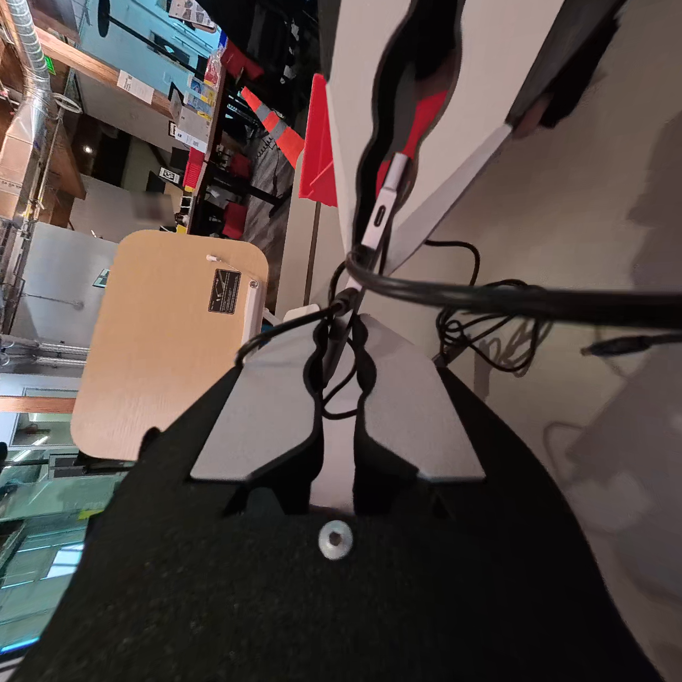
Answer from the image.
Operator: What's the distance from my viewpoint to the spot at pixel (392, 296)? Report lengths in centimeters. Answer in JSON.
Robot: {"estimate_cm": 8.1}
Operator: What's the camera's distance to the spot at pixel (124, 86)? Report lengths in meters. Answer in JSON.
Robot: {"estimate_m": 4.312}
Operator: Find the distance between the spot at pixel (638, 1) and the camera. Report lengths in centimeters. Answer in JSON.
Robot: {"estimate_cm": 20.6}
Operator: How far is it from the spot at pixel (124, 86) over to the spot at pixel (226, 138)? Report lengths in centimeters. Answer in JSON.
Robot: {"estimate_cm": 146.7}
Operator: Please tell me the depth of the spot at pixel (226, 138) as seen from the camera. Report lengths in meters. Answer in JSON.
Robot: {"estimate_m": 4.988}
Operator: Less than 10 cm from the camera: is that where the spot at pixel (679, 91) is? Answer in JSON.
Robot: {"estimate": false}
